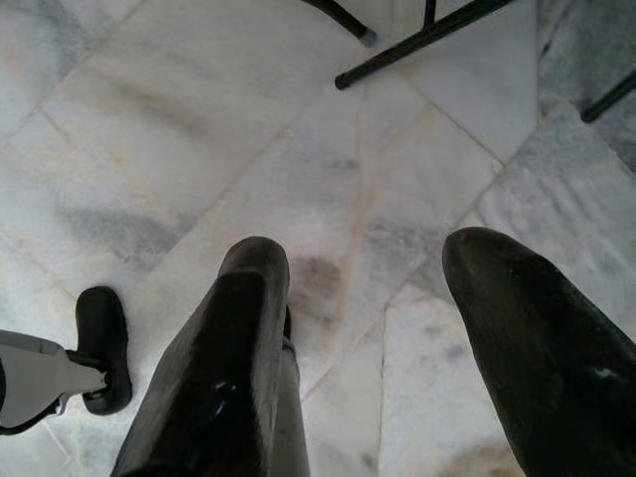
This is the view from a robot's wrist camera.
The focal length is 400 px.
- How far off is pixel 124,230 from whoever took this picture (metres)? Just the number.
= 0.635
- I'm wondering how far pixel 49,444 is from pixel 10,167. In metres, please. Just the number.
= 0.438
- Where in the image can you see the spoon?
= not in view
